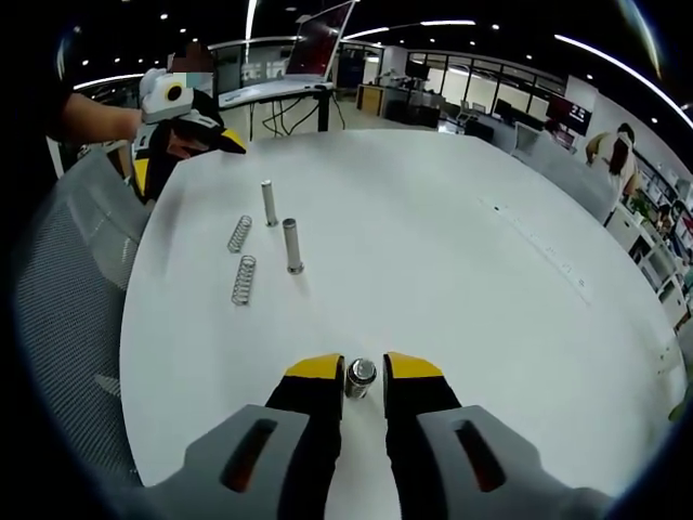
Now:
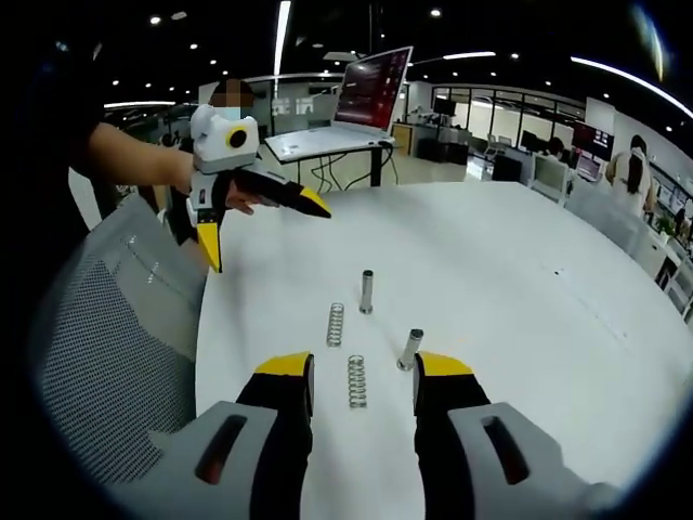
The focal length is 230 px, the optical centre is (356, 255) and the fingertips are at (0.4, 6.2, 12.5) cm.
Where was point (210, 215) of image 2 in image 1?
[146, 153]
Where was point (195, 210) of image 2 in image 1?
[135, 151]
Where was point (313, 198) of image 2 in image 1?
[232, 137]
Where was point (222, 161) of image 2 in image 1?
[162, 113]
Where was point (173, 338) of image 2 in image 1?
[113, 272]
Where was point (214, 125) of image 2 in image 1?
[158, 83]
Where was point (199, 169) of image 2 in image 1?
[144, 121]
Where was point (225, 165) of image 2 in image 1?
[164, 115]
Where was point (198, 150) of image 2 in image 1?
[145, 105]
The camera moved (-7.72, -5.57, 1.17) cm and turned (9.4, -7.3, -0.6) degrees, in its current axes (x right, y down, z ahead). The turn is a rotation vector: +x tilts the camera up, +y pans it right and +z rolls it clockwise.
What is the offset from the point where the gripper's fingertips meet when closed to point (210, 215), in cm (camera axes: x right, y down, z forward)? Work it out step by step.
Same point in image 1: (146, 153)
Lens distortion: too large to triangulate
Depth by eye ≈ 18.6 cm
Right of the camera ≈ -13.9 cm
Down from the camera ≈ -3.9 cm
From the fingertips = (right, down, depth) − fingertips = (-13.9, -3.9, 18.6) − (0.4, 6.2, 12.5) = (-14.3, -10.1, 6.1) cm
Would the fingertips close on that exact spot? no
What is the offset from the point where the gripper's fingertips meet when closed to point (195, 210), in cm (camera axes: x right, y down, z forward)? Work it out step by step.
Same point in image 1: (135, 151)
Lens distortion: too large to triangulate
Depth by eye ≈ 18.1 cm
Right of the camera ≈ -15.7 cm
Down from the camera ≈ -4.4 cm
From the fingertips = (right, down, depth) − fingertips = (-15.7, -4.4, 18.1) − (0.4, 6.2, 12.5) = (-16.1, -10.6, 5.6) cm
Would the fingertips close on that exact spot? no
